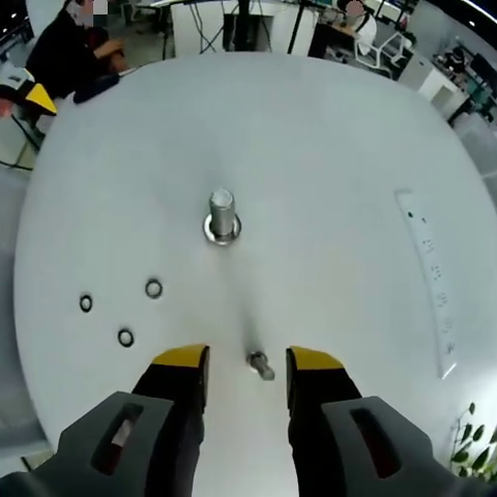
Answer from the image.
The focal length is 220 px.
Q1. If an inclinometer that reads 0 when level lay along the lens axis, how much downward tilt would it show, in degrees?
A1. 71

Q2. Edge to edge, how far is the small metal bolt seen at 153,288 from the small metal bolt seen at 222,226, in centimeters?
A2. 6.2

